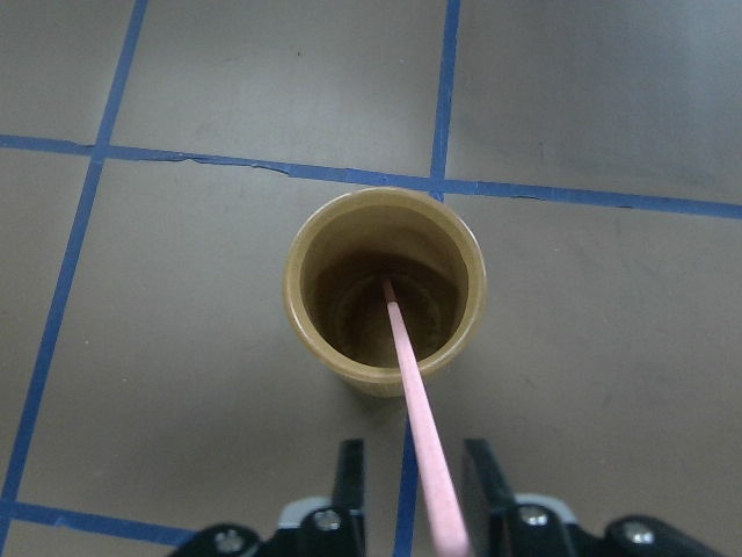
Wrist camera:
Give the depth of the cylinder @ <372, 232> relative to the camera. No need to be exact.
25 cm
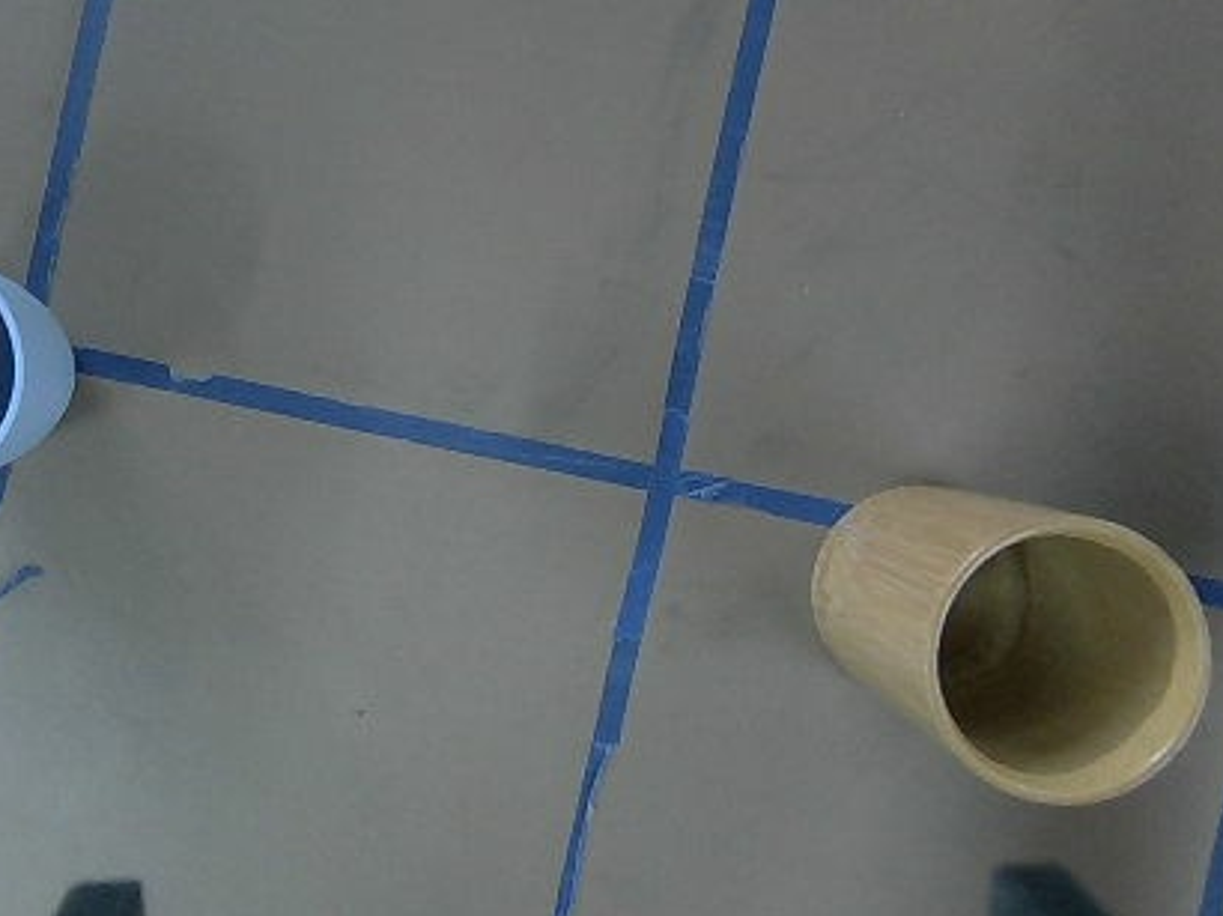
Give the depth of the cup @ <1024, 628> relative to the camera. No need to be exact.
51 cm
